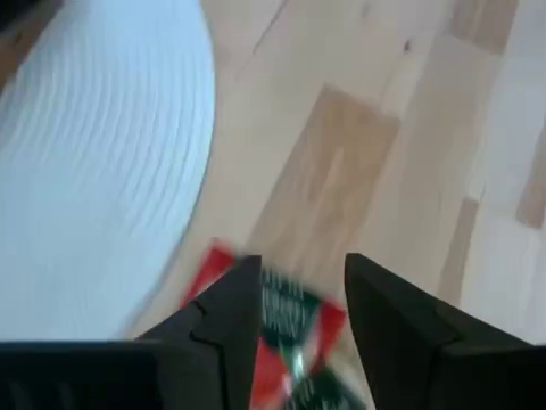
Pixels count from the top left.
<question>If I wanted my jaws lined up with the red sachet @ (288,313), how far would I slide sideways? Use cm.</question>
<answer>0.4 centimeters to the left</answer>
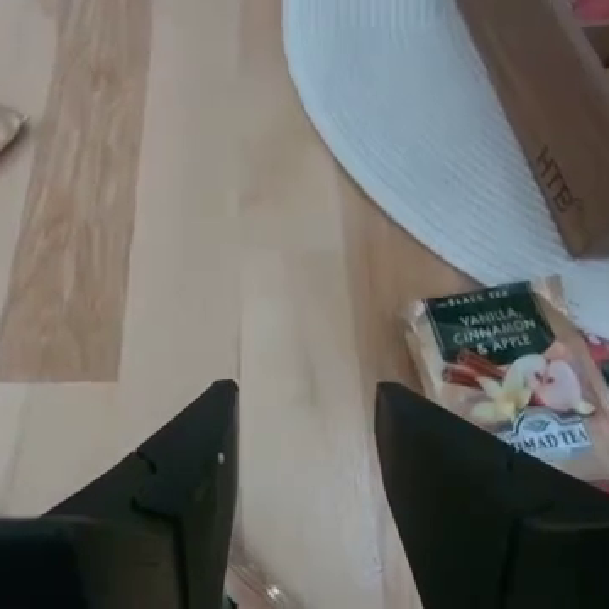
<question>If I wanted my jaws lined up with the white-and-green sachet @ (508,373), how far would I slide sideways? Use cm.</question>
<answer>7.8 centimeters to the right</answer>
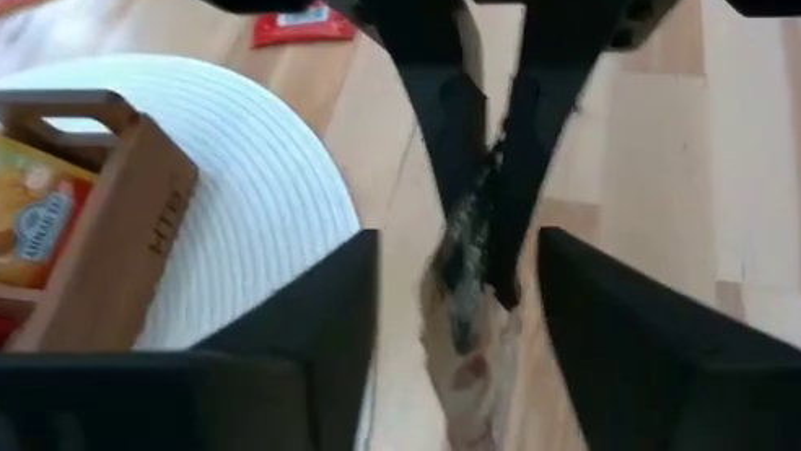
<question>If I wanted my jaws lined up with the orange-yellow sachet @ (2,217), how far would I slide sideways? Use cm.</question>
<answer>18.4 centimeters to the left</answer>
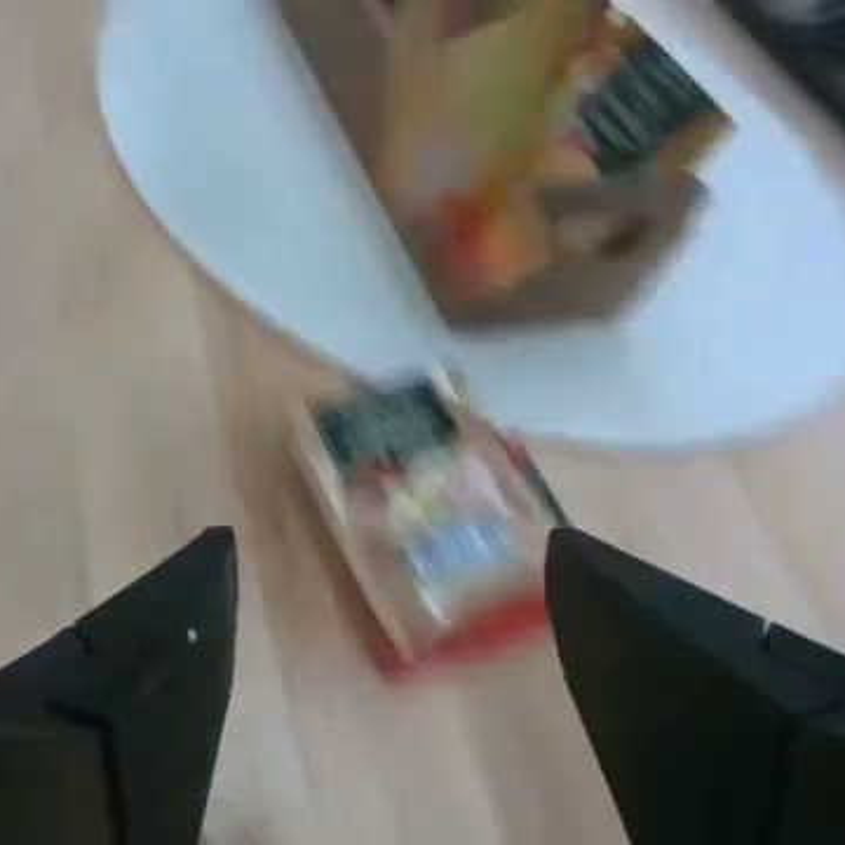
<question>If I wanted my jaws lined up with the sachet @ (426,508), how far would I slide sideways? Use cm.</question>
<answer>1.9 centimeters to the right</answer>
